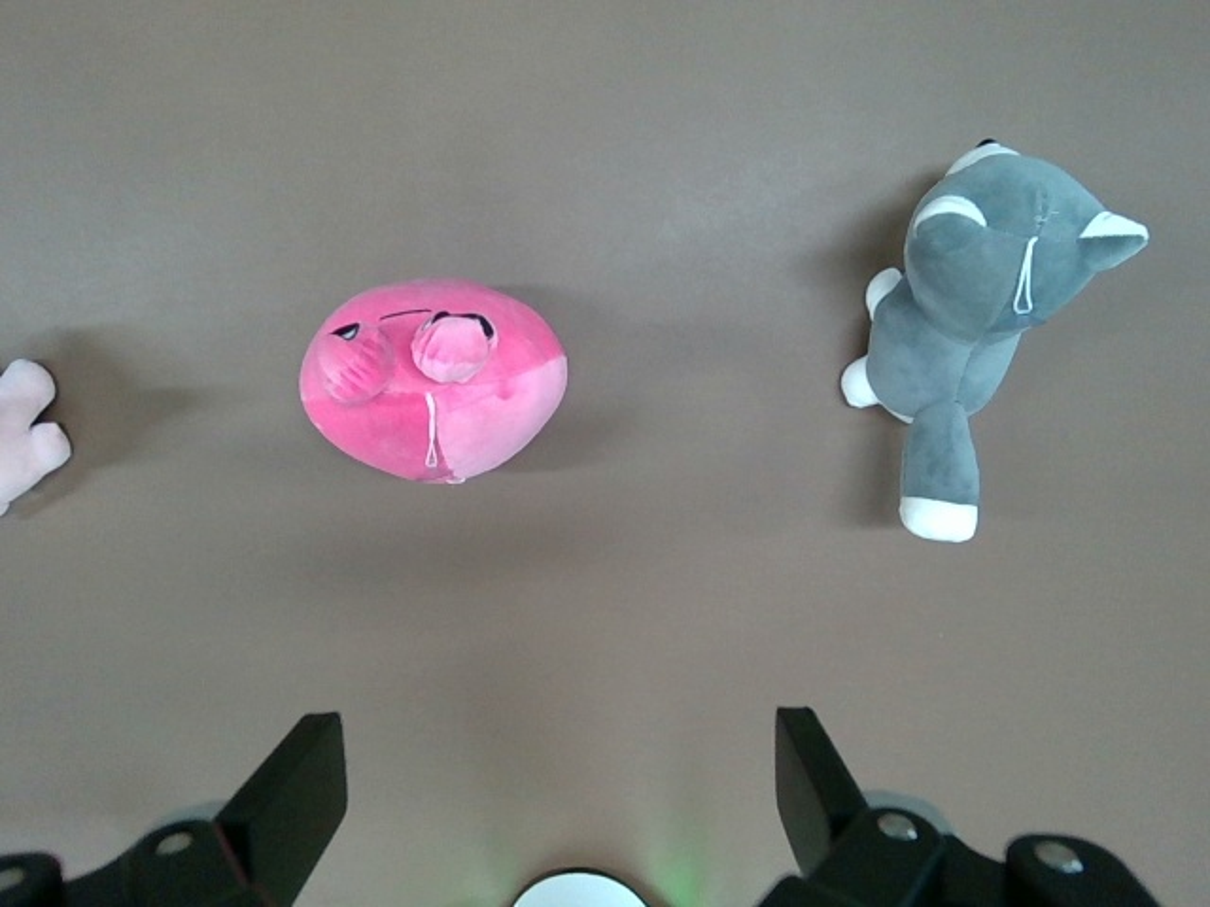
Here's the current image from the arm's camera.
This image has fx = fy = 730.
In the camera's image, would moving the pink plush toy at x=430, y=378 straight to the right head it toward the grey plush cat?
A: yes B: no
A
Splitting the image with a vertical line between the pink plush toy and the grey plush cat, is the grey plush cat in the left or right part?
A: right B: left
A
